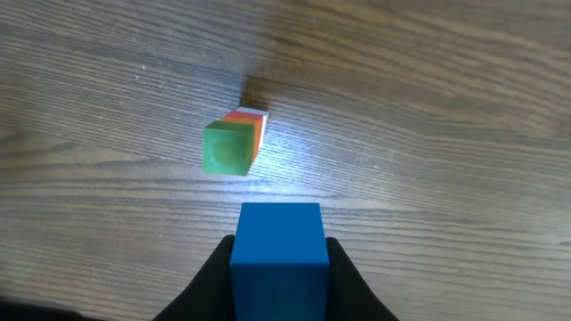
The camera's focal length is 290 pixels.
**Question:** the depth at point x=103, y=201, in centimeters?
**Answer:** Somewhere near 28.7 cm.

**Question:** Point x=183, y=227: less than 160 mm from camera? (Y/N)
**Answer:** N

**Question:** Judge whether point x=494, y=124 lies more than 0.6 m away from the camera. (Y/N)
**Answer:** N

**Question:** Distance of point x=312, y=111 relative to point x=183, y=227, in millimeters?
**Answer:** About 171 mm.

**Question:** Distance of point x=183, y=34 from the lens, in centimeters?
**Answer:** The depth is 24.3 cm.

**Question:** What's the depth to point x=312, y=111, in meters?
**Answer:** About 0.258 m from the camera.

